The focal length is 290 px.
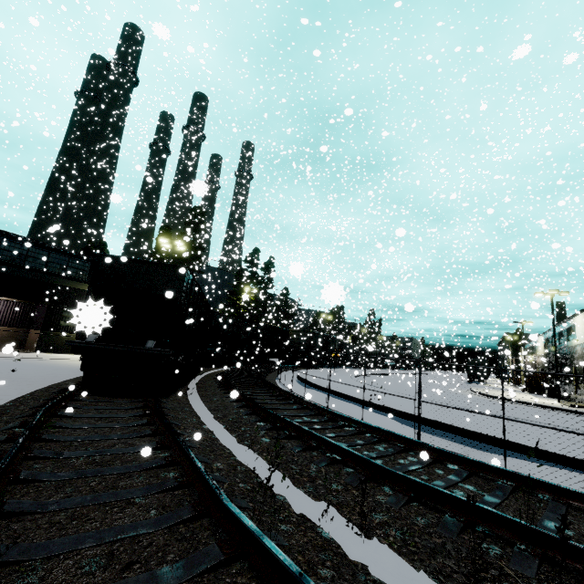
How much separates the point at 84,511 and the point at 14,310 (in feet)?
83.8

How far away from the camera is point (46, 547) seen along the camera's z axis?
2490 millimetres

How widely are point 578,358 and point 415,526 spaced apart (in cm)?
3376

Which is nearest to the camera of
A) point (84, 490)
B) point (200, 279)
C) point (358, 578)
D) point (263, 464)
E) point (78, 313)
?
point (78, 313)

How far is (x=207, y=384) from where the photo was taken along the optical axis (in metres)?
13.6

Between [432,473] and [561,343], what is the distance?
3836cm

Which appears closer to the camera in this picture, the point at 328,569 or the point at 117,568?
the point at 117,568

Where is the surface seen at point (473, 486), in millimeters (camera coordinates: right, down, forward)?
(3005, 3232, 4844)

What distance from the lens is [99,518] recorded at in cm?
297

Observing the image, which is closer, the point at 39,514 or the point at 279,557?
the point at 279,557

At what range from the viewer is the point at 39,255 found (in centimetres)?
2100

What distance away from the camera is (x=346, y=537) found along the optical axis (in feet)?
10.6

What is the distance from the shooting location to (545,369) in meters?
39.7

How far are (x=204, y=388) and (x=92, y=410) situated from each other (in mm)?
5844

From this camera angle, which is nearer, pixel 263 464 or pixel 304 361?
pixel 263 464

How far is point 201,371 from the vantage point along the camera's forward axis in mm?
19469

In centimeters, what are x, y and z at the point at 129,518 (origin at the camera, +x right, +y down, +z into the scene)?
(-169, 235, 302)

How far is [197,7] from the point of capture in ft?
34.4

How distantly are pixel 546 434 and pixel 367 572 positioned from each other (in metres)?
10.7

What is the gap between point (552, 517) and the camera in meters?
3.98

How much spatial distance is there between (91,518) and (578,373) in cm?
3677

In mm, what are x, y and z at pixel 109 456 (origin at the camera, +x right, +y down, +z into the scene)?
(-2793, 2527, 4480)

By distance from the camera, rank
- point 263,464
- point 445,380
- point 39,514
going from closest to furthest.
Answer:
1. point 39,514
2. point 263,464
3. point 445,380
